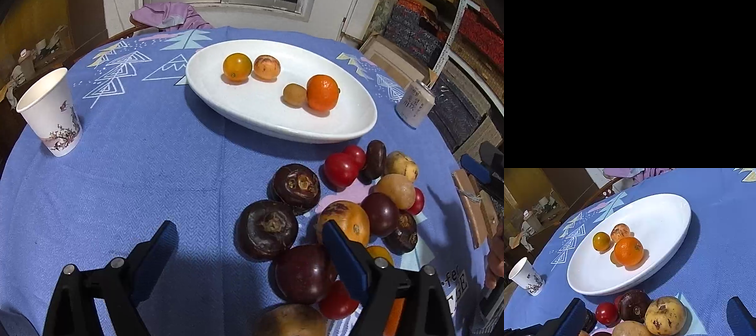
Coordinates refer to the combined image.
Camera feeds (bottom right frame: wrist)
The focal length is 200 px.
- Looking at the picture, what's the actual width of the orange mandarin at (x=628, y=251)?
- 0.046 m.
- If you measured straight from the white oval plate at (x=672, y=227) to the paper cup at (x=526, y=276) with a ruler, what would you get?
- 0.363 m.
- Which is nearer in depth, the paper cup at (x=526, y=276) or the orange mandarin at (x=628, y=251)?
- The orange mandarin.
